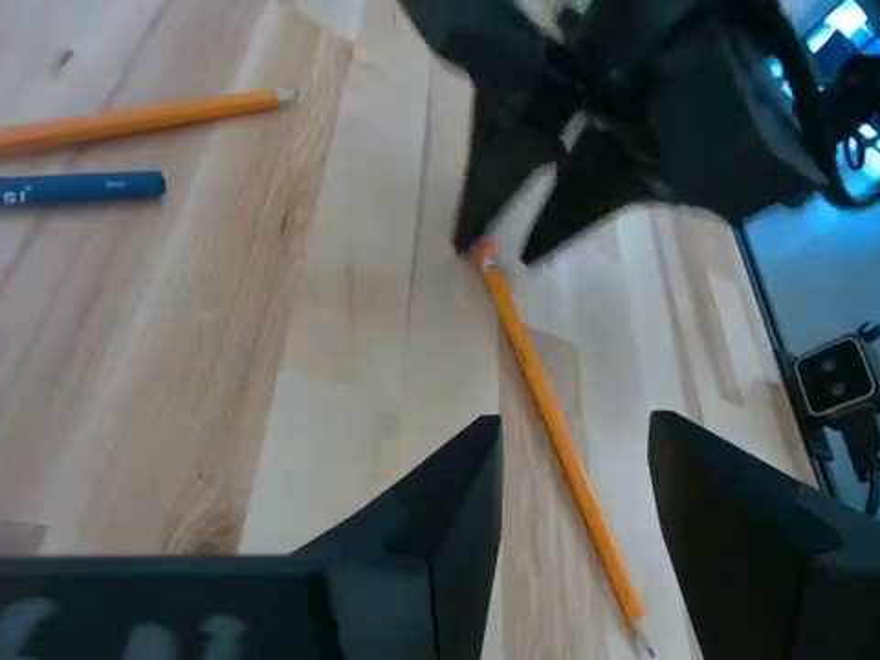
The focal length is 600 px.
### If I crop the image to keep only what lies right of the gripper, will the long orange pencil near (19, 138) still be in the crop? Format: JSON
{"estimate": "no"}

### Measuring x from the photo's centre, increasing to the left, is the long orange pencil near (19, 138)'s horizontal error negative or positive? Format: JSON
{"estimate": "positive"}

### Panning which way, right or left, would bring the blue pen near (55, 189) through the centre of the view before it exits? Format: JSON
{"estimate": "left"}

